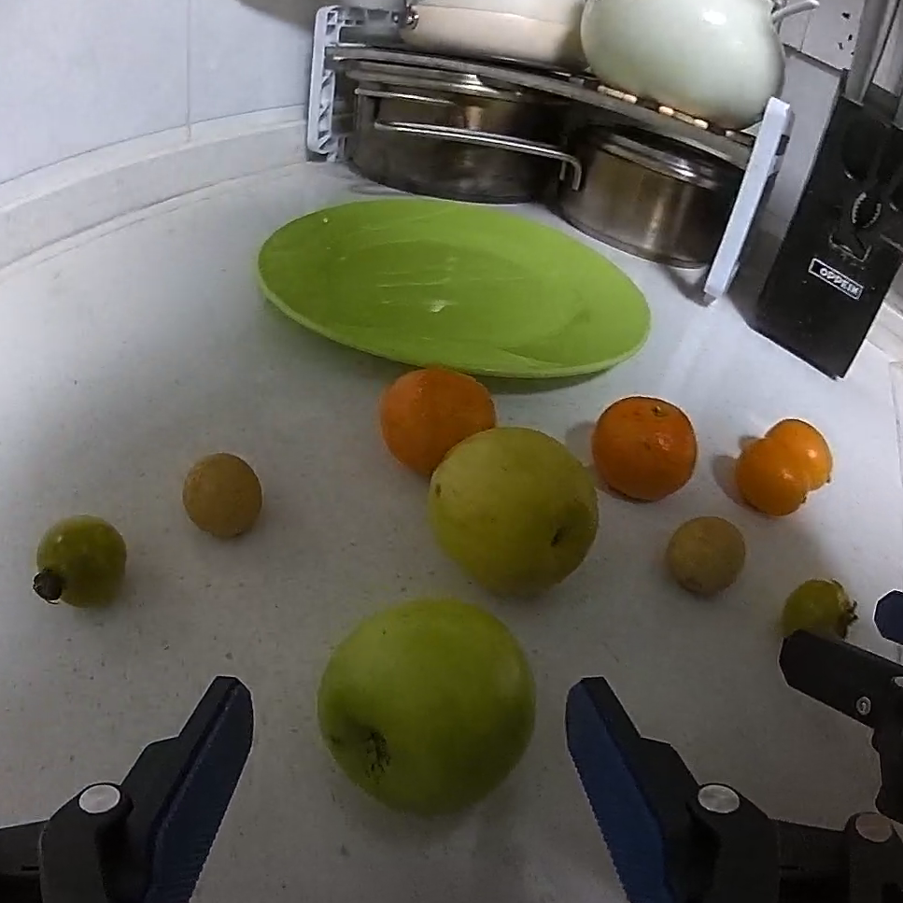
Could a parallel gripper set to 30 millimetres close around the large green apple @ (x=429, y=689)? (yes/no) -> no
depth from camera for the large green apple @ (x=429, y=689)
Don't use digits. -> one hundred ten millimetres
